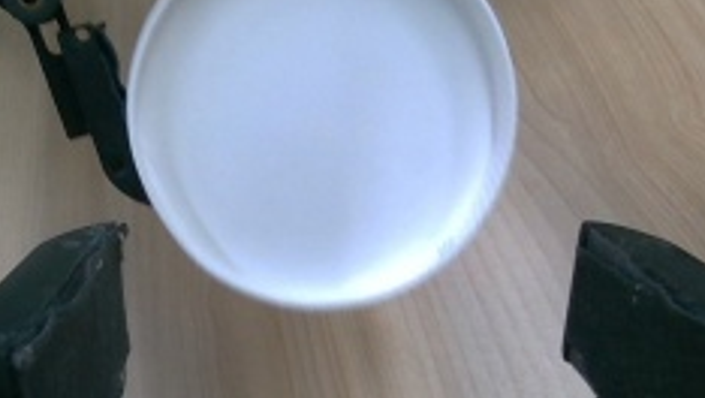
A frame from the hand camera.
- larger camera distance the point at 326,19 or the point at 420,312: the point at 420,312
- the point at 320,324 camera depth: 8.4in
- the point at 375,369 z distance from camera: 7.9in
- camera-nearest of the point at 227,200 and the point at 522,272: the point at 227,200
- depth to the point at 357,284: 4.8in
